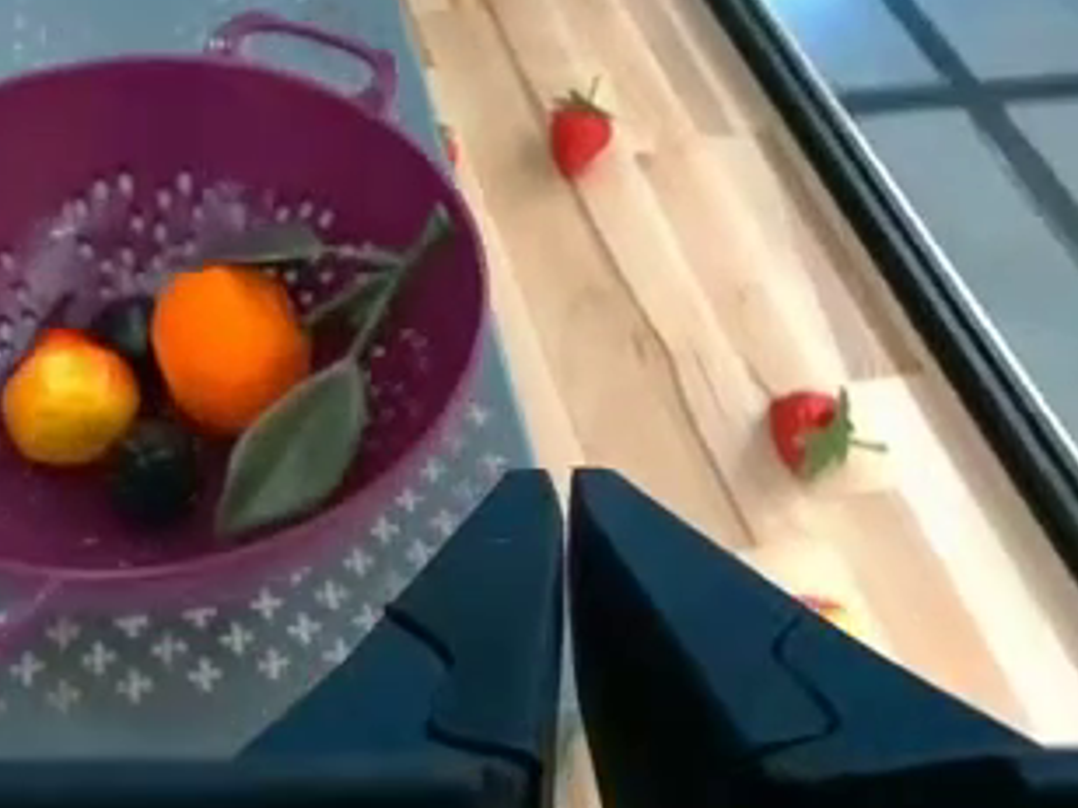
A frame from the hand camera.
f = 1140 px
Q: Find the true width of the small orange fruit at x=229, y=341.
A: 4 centimetres.
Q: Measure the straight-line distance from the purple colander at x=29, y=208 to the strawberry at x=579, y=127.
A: 34 centimetres.
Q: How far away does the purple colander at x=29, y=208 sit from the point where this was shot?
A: 30 centimetres.
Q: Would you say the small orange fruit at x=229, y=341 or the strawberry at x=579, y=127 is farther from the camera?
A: The strawberry.
